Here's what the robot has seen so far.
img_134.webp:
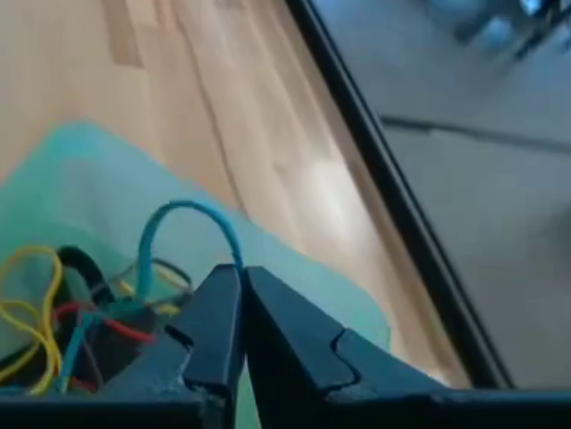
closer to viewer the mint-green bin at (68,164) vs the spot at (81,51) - the mint-green bin at (68,164)
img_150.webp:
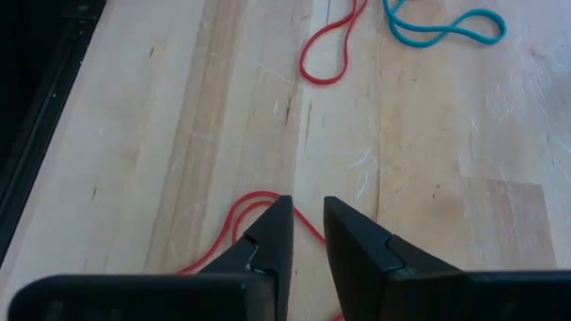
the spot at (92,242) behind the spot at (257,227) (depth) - 8 centimetres
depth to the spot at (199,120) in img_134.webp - 36 centimetres
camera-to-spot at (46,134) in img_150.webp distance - 17 centimetres
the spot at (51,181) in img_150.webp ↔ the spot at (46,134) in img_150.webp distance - 3 centimetres
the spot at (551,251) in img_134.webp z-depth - 225 centimetres
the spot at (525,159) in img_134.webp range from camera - 262 centimetres
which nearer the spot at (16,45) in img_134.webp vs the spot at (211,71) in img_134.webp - the spot at (16,45) in img_134.webp
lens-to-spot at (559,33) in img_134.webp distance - 396 centimetres
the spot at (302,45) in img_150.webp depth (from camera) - 19 centimetres
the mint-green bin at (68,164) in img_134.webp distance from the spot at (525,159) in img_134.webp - 267 centimetres
